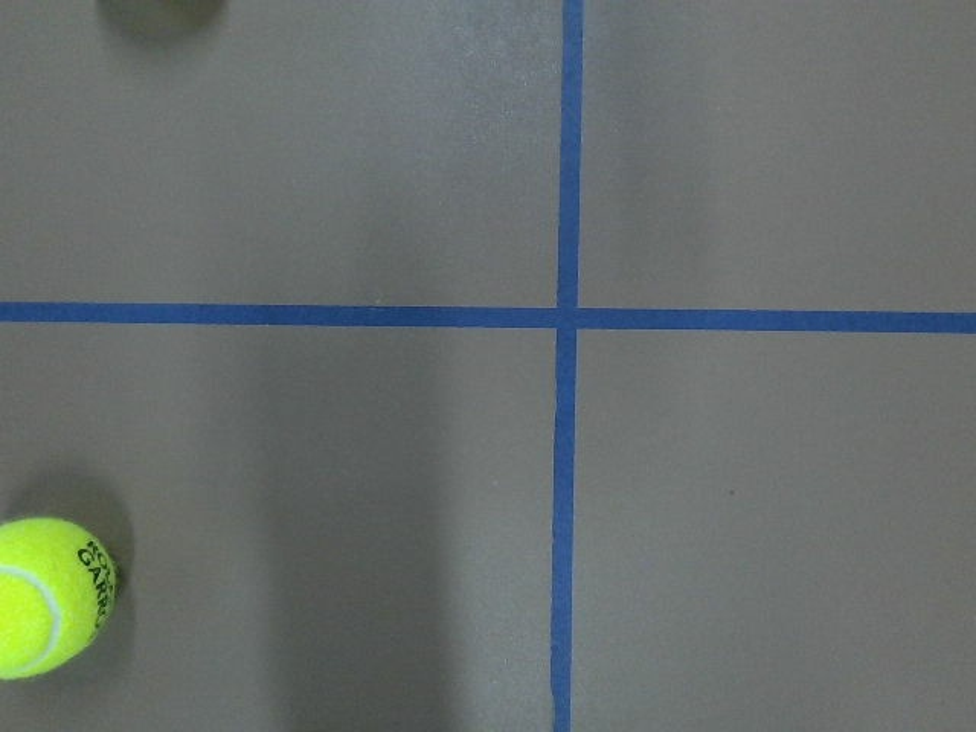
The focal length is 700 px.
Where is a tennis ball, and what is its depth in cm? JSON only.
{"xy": [58, 575], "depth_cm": 30.5}
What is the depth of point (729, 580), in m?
0.350
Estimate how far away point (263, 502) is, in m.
0.355
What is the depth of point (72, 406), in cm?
35.7
